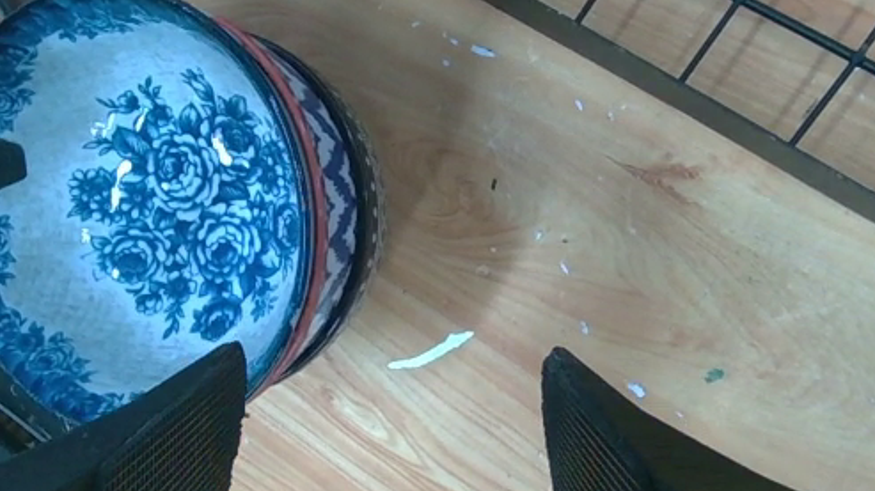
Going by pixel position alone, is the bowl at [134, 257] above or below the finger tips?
above
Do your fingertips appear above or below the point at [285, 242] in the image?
below
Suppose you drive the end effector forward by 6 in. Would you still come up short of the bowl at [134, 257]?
no
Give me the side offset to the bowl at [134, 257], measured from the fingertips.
left: 0.088 m
